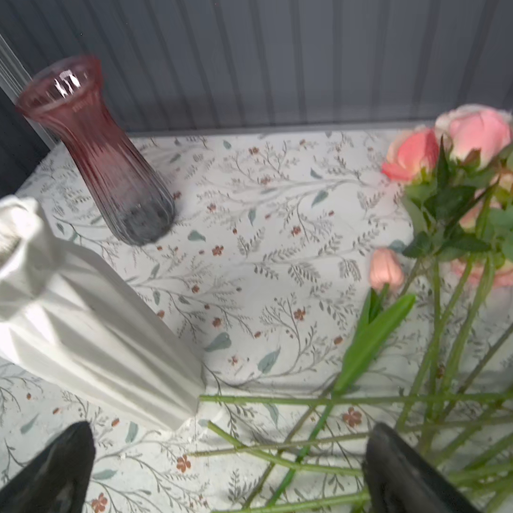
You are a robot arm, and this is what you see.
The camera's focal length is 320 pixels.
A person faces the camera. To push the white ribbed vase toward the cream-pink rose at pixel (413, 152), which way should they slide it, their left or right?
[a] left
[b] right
[a]
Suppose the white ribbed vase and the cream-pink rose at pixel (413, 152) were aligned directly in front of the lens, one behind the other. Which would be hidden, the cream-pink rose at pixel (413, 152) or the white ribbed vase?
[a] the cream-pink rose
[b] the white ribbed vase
[a]
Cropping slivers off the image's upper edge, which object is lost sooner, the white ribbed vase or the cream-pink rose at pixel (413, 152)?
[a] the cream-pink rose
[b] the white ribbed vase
[a]
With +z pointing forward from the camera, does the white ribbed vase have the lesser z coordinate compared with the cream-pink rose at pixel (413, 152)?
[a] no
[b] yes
[b]
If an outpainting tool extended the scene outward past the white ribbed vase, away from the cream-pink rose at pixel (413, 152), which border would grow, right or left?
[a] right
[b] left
[b]
